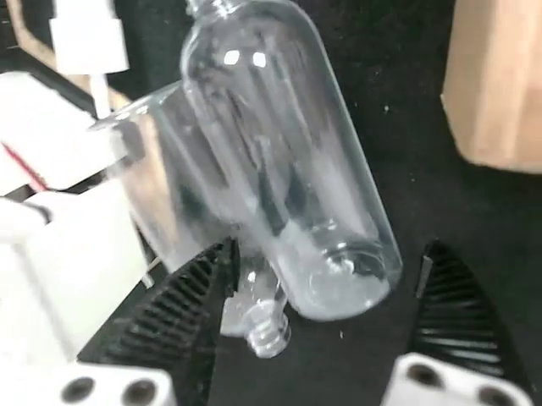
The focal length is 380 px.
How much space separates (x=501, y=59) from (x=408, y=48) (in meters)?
0.052

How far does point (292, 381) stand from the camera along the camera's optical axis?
20.7cm

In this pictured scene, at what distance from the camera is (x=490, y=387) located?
71 mm

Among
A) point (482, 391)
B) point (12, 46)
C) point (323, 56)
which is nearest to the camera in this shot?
point (482, 391)

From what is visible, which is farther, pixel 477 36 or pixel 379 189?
pixel 379 189

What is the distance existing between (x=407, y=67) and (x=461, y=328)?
78 millimetres

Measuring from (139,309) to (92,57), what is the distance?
9.1cm

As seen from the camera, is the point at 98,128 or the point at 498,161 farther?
the point at 98,128

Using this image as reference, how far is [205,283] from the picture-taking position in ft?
0.361

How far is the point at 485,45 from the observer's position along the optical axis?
0.239ft

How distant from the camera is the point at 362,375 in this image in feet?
0.633

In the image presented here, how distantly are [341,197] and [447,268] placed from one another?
0.045 m

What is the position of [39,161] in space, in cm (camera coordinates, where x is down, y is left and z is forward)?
(-1.6, 9.9, 16.8)

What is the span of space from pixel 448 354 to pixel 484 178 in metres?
0.075

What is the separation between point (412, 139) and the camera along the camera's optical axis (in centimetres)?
13.0

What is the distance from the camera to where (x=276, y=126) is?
0.431 feet

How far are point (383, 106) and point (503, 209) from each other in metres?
0.057

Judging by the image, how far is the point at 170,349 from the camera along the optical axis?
0.087 meters

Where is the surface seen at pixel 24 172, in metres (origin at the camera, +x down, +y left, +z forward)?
(-0.011, 0.107, 0.171)

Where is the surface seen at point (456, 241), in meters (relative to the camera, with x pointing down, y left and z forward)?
(0.016, -0.073, 0.146)

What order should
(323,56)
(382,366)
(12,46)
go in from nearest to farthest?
(323,56) → (12,46) → (382,366)

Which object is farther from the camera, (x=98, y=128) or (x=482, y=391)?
(x=98, y=128)

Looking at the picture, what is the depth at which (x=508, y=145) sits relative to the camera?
0.246ft
